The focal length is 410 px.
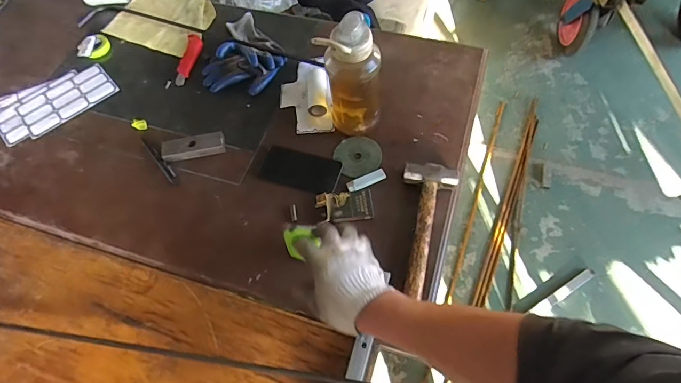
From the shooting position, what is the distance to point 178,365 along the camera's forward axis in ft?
2.122

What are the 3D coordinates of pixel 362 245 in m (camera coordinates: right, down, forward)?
(0.032, 0.078, 0.593)

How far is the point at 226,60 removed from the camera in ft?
3.083

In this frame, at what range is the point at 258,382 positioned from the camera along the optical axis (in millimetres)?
629

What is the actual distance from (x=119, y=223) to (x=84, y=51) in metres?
0.502

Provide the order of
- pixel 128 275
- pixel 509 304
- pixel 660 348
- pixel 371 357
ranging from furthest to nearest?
pixel 509 304 > pixel 128 275 > pixel 371 357 > pixel 660 348

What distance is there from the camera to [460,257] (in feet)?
4.868

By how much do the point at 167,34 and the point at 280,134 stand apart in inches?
17.42

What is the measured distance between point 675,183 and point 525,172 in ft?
1.825

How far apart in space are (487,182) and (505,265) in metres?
0.351

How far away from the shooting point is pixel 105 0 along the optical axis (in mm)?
1067

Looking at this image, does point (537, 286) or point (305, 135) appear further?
point (537, 286)

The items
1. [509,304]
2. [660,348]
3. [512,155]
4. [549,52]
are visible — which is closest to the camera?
[660,348]

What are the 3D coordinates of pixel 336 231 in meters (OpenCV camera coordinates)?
(-0.006, 0.059, 0.597)

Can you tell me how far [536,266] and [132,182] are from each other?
131.8 cm

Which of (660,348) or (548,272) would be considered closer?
(660,348)

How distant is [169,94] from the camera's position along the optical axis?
3.042 feet

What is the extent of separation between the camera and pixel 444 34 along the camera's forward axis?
2.075 meters

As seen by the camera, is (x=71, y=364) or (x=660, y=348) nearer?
(x=660, y=348)

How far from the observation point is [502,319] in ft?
1.326

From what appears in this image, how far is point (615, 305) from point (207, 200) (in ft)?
4.571

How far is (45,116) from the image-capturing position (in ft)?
2.988

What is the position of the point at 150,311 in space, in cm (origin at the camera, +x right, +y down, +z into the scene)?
(-32.1, 20.3, 68.9)
